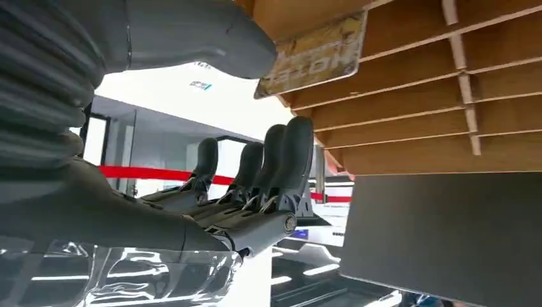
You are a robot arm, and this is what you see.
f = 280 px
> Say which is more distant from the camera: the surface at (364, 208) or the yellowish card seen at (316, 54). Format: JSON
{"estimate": "surface at (364, 208)"}
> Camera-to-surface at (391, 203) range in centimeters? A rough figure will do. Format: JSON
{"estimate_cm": 29}
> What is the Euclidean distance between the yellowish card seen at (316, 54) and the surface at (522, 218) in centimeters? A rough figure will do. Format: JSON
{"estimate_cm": 22}
